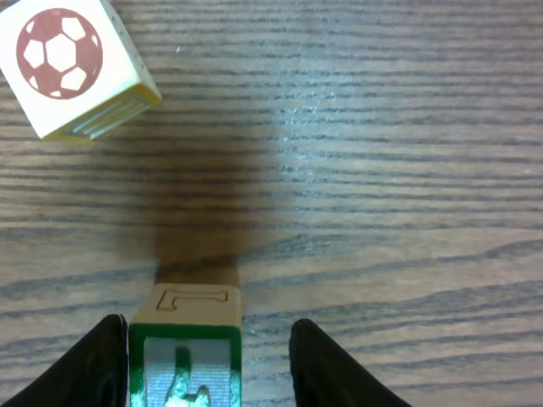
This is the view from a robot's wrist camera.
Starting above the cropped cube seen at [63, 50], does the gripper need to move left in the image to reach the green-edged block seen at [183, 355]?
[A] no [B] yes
[A]
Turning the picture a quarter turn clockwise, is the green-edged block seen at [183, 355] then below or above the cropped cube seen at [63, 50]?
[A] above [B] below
[B]
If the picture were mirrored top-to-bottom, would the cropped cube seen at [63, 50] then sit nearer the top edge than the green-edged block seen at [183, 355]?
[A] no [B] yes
[A]
